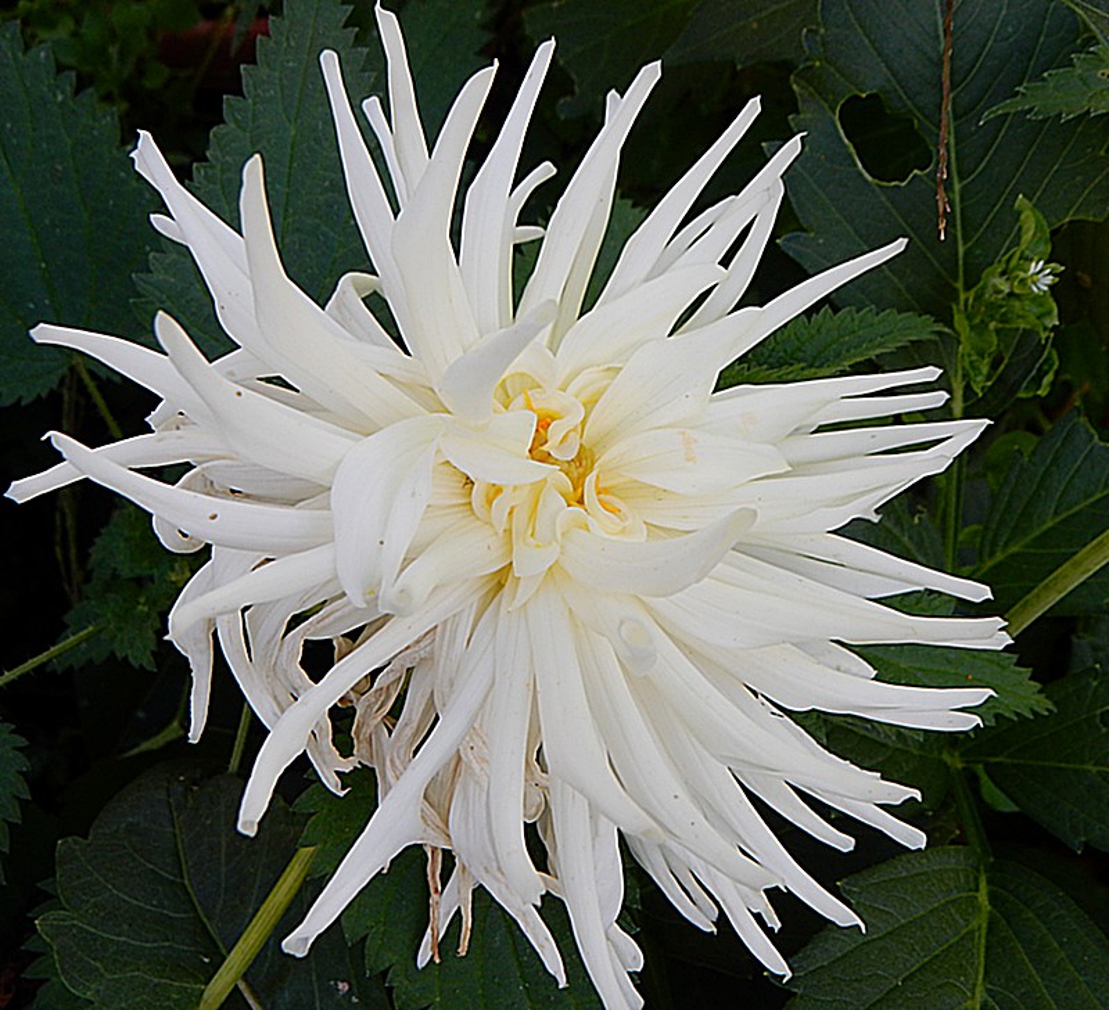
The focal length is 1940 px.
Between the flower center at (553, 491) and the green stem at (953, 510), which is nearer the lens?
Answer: The flower center.
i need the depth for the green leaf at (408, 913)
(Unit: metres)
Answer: 0.341m.
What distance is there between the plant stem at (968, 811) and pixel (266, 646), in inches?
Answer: 6.7in.
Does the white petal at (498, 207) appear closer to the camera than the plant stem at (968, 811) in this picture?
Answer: Yep.
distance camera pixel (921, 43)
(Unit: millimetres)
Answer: 387mm.
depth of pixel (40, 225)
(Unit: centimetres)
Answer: 39.7cm.
